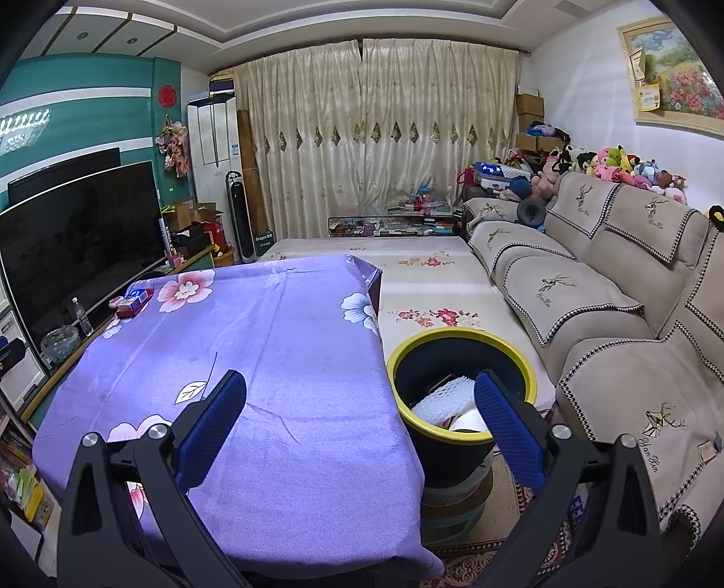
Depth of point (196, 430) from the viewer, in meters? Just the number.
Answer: 0.066
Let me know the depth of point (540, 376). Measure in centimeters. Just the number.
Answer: 88.1
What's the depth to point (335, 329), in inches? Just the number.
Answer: 16.3
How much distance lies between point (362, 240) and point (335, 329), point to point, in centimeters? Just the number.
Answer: 212.6
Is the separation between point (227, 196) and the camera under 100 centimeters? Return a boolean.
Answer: False
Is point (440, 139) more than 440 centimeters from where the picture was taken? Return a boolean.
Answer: False
